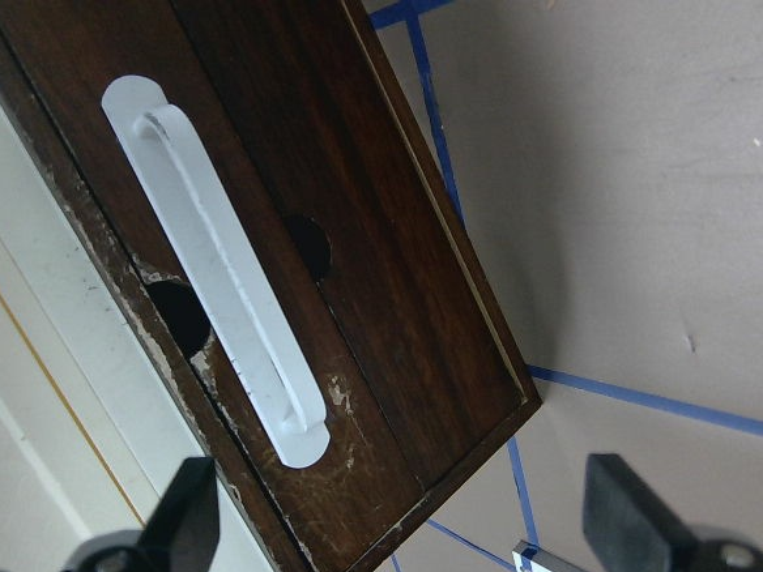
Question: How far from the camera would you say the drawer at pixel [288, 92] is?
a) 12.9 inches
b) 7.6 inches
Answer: a

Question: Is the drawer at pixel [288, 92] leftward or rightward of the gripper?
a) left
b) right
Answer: a

